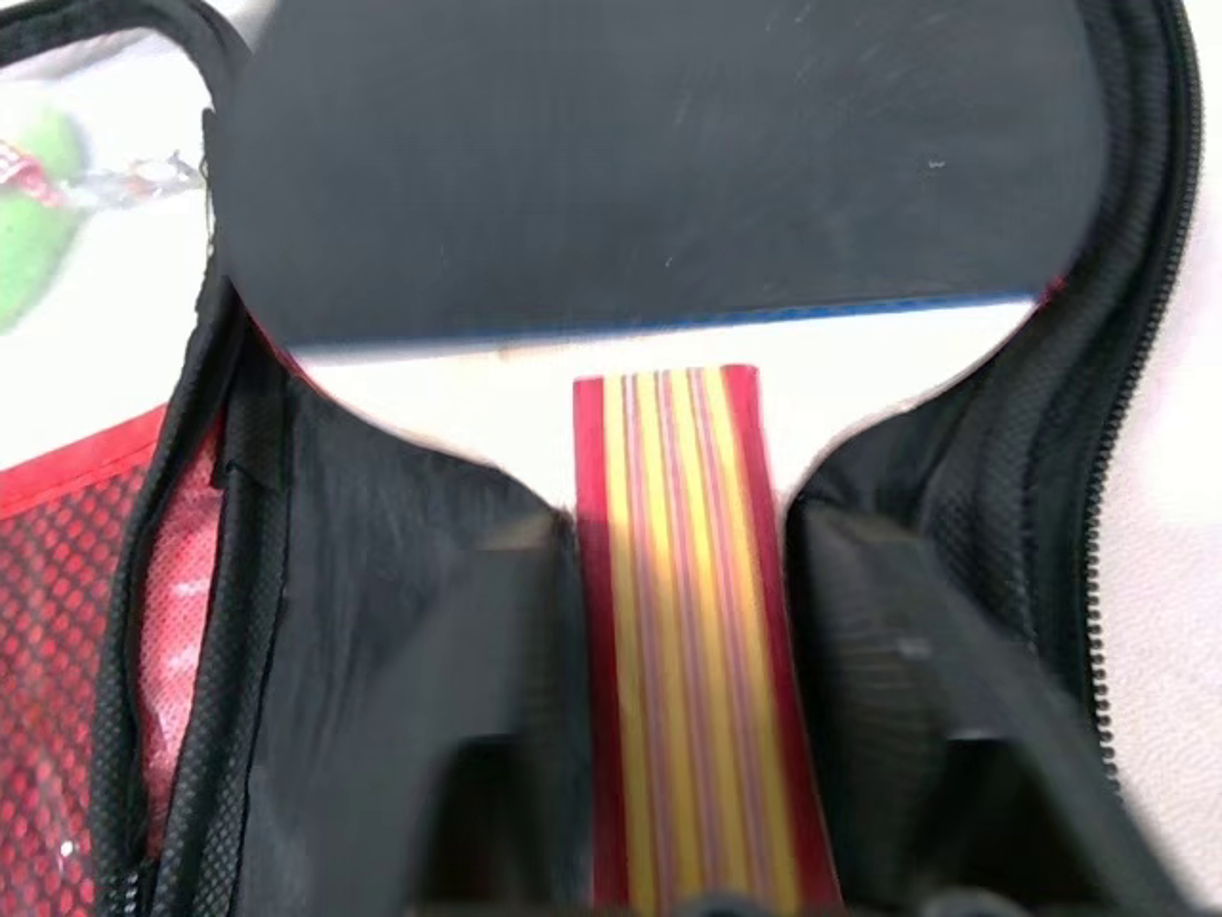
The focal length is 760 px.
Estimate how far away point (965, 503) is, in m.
0.102
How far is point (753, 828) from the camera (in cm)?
7.6
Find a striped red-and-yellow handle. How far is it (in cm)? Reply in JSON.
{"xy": [678, 633], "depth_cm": 8.4}
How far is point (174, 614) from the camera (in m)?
0.127
